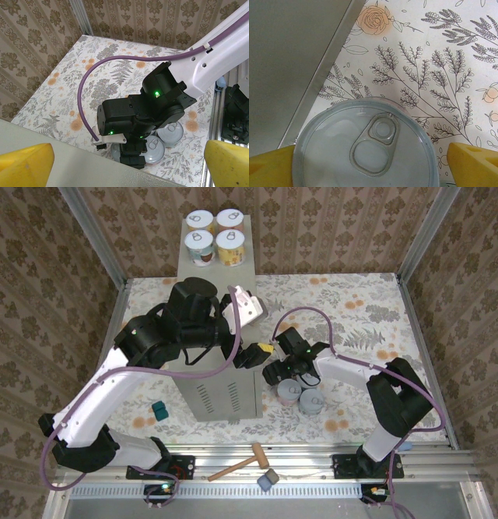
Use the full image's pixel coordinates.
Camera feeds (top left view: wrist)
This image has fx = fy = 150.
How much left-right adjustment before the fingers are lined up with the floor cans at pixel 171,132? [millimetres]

right 127

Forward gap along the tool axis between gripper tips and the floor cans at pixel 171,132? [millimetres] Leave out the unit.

273

